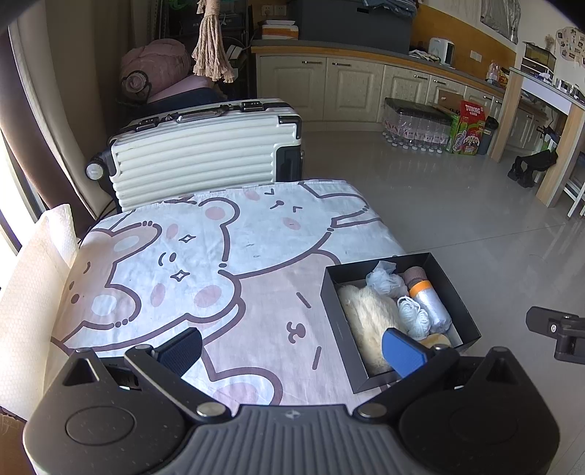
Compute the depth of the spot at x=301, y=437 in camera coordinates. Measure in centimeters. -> 5.2cm
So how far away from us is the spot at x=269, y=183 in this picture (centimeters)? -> 66.7cm
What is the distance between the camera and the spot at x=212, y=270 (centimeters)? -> 48.4cm
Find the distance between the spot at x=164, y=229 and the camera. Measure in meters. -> 0.564m
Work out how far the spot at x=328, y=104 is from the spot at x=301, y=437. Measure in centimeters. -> 159.4cm
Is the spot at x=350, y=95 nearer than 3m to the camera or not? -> yes
